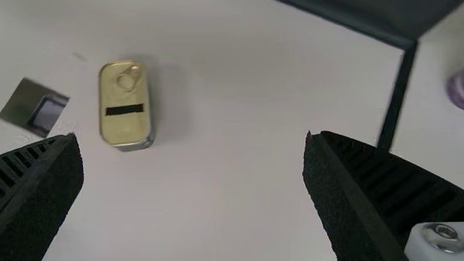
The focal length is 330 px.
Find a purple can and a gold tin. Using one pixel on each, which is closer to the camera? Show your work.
Purple can: at (463, 86), depth ≈ 40.4 cm
Gold tin: at (126, 125), depth ≈ 35.4 cm
Compare the depths: 35.4 < 40.4
Closer: gold tin
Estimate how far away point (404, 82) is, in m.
0.435
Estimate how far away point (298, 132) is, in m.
0.411
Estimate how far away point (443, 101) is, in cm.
43.0
